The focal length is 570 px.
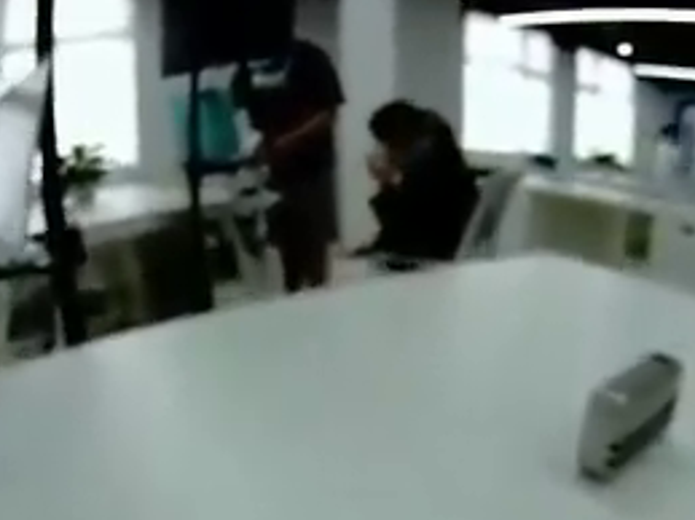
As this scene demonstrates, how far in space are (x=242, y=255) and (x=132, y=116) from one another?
2175mm

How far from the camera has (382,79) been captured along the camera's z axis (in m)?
3.711

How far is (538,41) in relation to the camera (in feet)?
17.219

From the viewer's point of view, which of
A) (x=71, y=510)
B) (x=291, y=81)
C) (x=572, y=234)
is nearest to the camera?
(x=71, y=510)

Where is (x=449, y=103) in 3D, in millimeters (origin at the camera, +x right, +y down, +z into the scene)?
(716, -1169, 3988)

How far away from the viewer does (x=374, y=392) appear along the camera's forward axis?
504 mm

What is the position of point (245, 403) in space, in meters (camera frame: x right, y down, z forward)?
(-0.092, 0.125, 0.485)

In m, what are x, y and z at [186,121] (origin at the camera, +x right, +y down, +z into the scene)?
(-0.489, -0.442, 1.669)

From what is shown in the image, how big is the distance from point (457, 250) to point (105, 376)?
1.466 metres

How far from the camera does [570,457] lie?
39.0 cm

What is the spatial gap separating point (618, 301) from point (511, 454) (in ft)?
1.656

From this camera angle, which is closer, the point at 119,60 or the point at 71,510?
the point at 71,510

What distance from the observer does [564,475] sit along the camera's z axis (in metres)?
0.367

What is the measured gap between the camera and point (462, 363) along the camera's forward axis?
56.6 cm

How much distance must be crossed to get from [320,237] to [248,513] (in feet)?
7.382

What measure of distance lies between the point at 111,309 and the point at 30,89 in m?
1.865

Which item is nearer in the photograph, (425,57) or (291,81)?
(291,81)

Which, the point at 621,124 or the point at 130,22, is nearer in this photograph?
the point at 130,22

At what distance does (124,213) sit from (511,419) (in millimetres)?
1850

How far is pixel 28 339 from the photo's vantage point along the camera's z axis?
177.9 centimetres

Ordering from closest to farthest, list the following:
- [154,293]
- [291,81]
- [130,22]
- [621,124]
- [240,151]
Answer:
[240,151] → [291,81] → [154,293] → [130,22] → [621,124]

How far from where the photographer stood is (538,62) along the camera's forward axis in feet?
17.449

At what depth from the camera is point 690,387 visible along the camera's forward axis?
19.84 inches
